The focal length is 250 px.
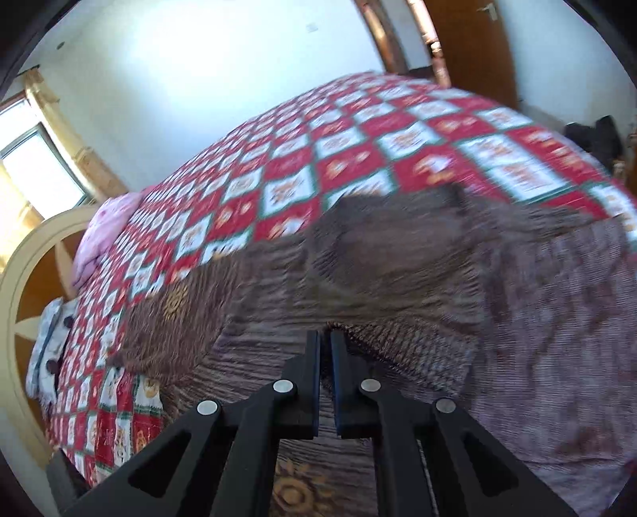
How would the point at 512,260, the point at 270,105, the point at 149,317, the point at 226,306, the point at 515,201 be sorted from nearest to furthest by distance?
the point at 512,260, the point at 515,201, the point at 226,306, the point at 149,317, the point at 270,105

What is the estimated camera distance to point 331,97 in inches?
23.92

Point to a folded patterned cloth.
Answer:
[47,341]

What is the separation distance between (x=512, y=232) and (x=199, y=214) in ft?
1.573

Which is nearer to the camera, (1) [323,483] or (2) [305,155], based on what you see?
(1) [323,483]

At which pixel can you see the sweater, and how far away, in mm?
[398, 259], 176 mm

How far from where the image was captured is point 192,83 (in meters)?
1.328

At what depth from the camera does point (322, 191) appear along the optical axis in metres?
0.292

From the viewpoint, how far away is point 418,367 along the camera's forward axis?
127mm

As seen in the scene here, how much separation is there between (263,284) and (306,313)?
0.060 meters

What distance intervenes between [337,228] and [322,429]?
16.5 centimetres

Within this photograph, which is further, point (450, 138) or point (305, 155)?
point (305, 155)

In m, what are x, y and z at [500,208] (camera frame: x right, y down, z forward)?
(0.140, -0.051, 0.149)

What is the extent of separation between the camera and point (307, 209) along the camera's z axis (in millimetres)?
281

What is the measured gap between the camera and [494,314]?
11.8 centimetres

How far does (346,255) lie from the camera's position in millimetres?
199

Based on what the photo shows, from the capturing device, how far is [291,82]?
1.534 meters

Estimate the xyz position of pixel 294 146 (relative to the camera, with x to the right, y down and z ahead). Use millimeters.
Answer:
(-53, -255, 437)

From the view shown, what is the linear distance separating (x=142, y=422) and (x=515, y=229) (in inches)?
15.93
